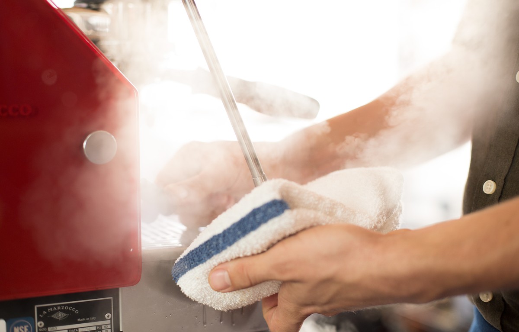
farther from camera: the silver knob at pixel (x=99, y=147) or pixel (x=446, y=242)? I think the silver knob at pixel (x=99, y=147).
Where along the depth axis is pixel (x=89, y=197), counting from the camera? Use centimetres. Around 44.9 centimetres.
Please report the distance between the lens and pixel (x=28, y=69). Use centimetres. 43.1 centimetres or so.
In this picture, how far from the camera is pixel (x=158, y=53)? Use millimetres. Close to 592 millimetres.
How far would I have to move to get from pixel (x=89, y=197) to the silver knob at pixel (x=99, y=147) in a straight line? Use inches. Somewhere around 1.8 inches.
